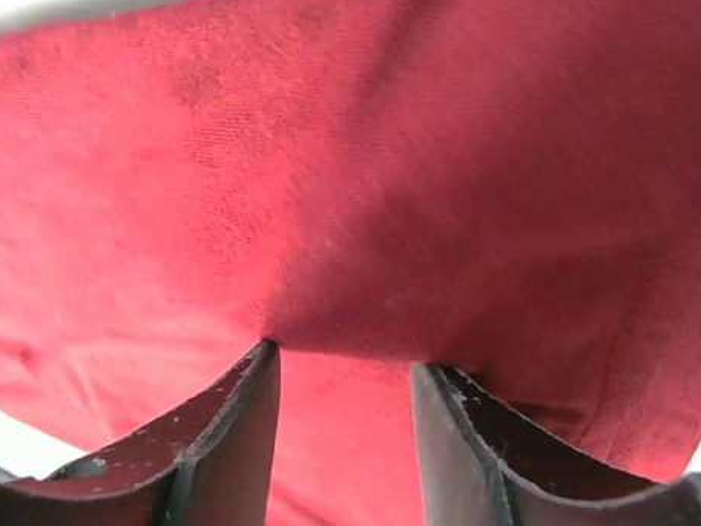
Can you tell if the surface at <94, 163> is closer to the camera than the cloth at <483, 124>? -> No
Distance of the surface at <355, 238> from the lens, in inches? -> ~5 in
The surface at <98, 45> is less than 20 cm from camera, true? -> Yes
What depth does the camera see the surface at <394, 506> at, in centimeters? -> ~19 cm
